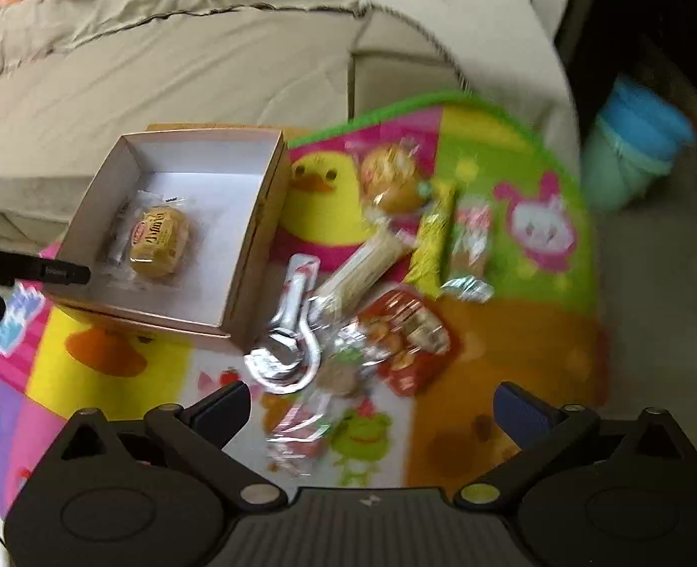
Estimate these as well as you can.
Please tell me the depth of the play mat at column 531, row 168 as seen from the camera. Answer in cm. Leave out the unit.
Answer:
34.7
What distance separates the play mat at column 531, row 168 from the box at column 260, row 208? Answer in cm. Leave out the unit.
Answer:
27.7
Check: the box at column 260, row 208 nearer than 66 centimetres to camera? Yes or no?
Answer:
Yes
